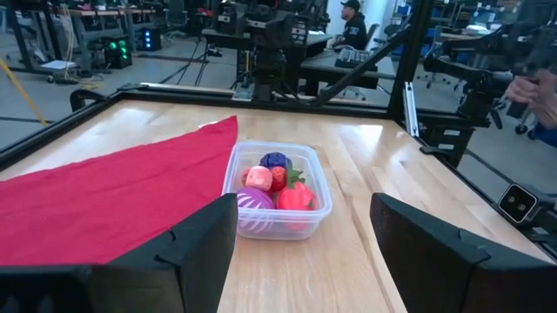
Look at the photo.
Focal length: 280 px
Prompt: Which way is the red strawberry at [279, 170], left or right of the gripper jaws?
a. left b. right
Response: a

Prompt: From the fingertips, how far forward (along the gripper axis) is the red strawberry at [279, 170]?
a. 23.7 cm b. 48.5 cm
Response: a

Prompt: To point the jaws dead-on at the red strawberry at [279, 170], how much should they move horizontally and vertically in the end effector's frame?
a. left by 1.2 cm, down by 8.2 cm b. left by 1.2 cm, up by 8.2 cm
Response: a

